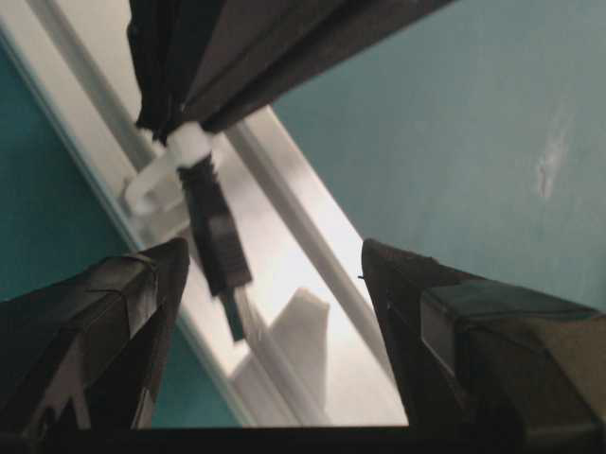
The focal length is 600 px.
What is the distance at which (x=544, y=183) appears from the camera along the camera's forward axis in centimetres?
23.0

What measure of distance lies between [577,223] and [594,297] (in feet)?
0.093

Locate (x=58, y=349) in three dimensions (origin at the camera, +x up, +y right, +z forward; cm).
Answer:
(-1.8, -3.3, 8.6)

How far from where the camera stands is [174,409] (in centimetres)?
18.1

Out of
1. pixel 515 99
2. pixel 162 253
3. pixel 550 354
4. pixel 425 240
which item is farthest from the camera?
pixel 515 99

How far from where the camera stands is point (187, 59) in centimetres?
10.3

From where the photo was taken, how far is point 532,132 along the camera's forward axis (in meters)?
0.236

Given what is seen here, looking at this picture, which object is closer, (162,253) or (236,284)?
(236,284)

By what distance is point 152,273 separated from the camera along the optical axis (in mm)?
130

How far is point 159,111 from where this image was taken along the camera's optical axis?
0.121m

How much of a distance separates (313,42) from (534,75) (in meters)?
0.173

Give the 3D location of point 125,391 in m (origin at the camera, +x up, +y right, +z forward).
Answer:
(-0.035, -0.034, 0.124)

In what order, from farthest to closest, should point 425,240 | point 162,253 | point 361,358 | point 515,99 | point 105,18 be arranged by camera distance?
1. point 515,99
2. point 425,240
3. point 105,18
4. point 361,358
5. point 162,253

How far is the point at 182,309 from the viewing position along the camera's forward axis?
0.164m

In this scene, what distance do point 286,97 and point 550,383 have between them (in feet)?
0.507

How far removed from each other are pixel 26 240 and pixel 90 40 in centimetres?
6.5

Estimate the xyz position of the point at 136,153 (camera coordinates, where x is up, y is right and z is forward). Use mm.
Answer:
(20, -45, 177)

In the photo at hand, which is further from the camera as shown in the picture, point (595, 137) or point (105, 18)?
point (595, 137)

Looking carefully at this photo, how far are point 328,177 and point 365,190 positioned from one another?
0.046 feet

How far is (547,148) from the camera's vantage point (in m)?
0.235

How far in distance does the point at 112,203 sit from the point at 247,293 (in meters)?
0.047

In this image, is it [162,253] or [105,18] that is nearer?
[162,253]

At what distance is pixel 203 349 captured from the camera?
163mm
